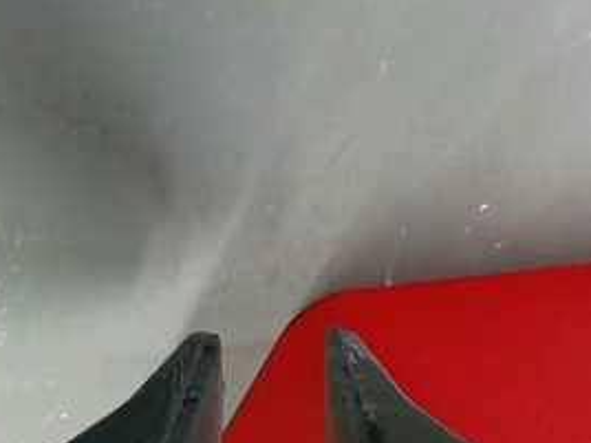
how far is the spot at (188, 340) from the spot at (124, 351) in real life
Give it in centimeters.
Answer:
3.3 centimeters
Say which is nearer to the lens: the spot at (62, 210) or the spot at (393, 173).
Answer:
The spot at (62, 210)
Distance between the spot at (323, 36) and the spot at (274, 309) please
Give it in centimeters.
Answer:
6.8 centimeters
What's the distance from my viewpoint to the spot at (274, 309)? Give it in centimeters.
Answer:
18.3 centimeters
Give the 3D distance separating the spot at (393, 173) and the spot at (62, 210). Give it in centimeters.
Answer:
6.8 centimeters
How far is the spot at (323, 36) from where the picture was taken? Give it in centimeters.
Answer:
13.5 centimeters
